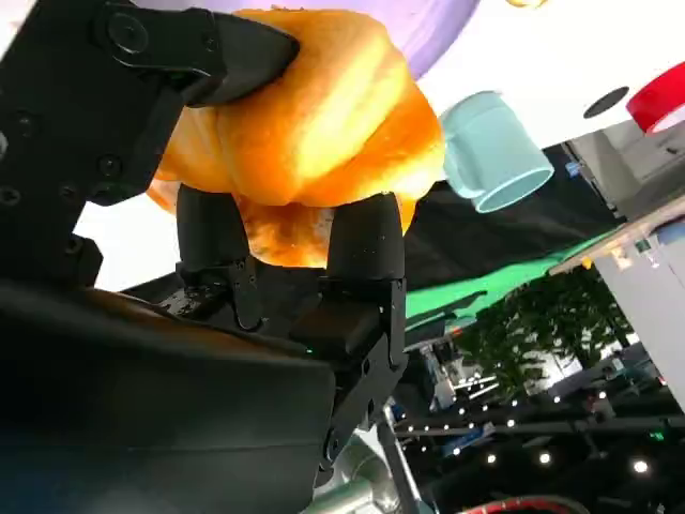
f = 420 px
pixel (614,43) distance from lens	0.41 m
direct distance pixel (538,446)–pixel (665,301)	2.96 m
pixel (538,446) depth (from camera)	4.36 m
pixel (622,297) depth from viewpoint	2.22 m
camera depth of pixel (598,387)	4.12 m
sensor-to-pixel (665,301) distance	2.02 m
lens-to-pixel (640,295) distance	2.12 m
